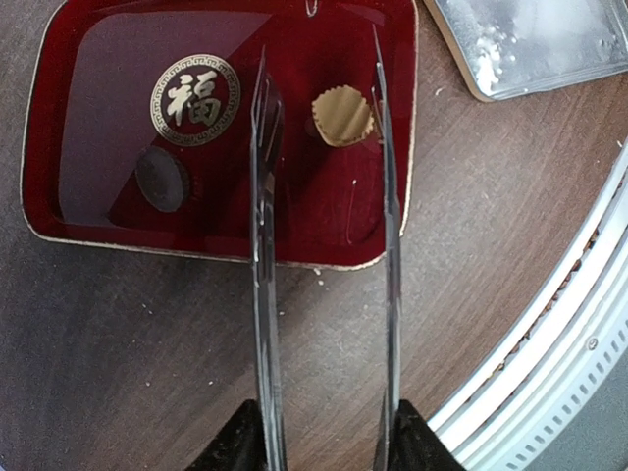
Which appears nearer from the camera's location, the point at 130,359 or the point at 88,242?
the point at 88,242

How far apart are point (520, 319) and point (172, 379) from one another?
0.234 meters

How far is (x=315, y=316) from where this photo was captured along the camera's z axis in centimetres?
18.5

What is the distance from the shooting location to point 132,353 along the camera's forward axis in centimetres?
18.8

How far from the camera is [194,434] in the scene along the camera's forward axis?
19.8cm

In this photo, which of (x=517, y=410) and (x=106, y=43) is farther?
(x=517, y=410)

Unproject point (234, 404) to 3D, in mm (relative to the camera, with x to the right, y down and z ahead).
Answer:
(-58, 104, 194)

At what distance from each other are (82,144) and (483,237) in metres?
0.256

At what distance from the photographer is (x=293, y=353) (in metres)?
0.189

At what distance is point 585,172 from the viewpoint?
0.175 meters

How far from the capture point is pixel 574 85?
0.544 ft

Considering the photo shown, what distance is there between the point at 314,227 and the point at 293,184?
0.082 feet

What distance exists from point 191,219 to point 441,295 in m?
0.150

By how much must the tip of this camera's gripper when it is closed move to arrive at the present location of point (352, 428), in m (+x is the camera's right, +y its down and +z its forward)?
(0.019, 0.070, 0.105)

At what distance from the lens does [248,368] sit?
19.0cm

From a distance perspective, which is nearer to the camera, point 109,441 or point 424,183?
point 424,183

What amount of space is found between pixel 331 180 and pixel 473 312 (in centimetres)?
11.8

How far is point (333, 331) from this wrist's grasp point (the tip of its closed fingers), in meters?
0.094

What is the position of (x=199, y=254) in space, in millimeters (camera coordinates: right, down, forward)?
(-62, 5, 159)

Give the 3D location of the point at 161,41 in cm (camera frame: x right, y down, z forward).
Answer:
(-9.9, -12.4, 15.9)

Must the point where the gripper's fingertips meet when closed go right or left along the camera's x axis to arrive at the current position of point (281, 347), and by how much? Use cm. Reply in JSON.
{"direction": "left", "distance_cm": 2.6}

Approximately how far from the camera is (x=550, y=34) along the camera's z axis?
158 mm

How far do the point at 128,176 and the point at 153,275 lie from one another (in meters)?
0.062

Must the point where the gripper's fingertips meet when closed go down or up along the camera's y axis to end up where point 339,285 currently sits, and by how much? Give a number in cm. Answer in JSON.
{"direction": "up", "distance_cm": 3.1}

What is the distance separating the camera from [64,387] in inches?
7.59
